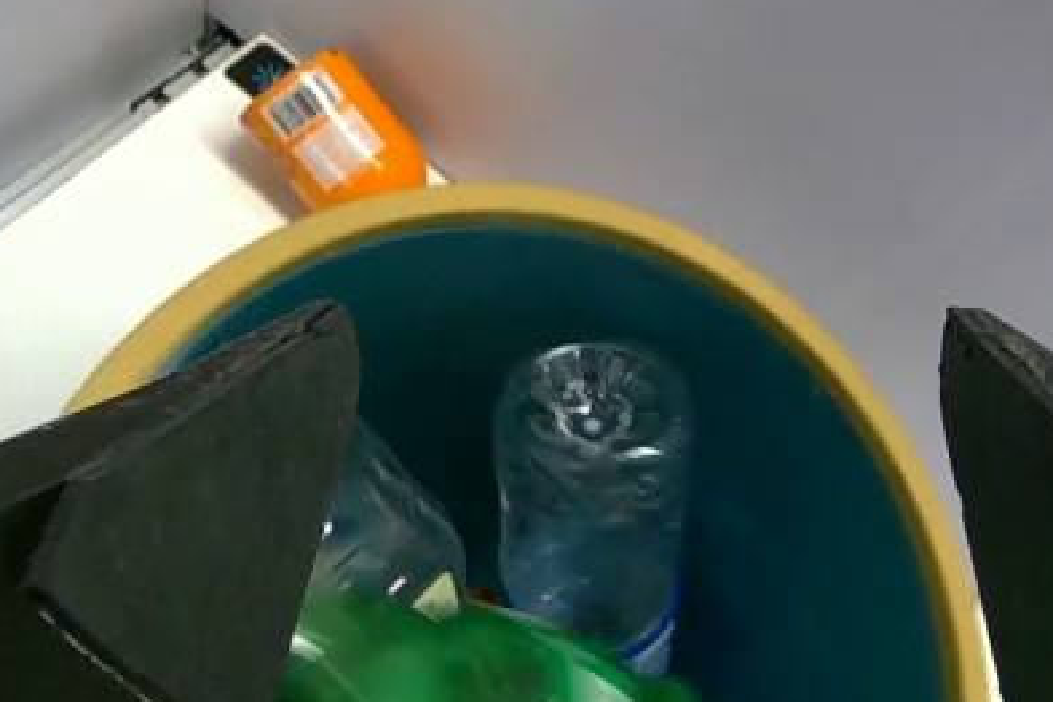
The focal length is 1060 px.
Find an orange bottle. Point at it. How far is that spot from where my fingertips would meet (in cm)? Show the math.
Where the fingertips would meet: at (643, 329), depth ≈ 14.9 cm
Orange bottle: at (341, 146), depth ≈ 51.6 cm
Forward = object depth − fingertip depth = 51.6 − 14.9 = 36.7 cm
Right of the fingertips ≈ -16.2 cm
Down from the fingertips ≈ -4.9 cm
Total distance = √(forward² + right² + down²) = √(36.7² + (-16.2)² + (-4.9)²) = 40.4 cm
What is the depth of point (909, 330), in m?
0.510
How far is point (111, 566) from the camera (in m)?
0.087
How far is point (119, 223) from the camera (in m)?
0.517
